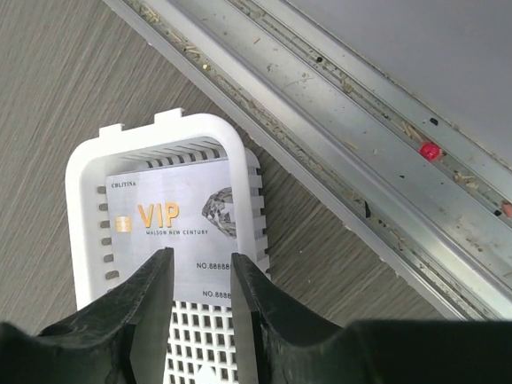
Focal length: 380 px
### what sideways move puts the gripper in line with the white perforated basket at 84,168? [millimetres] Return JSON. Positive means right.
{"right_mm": -60}

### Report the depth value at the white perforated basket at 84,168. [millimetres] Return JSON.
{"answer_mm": 200}

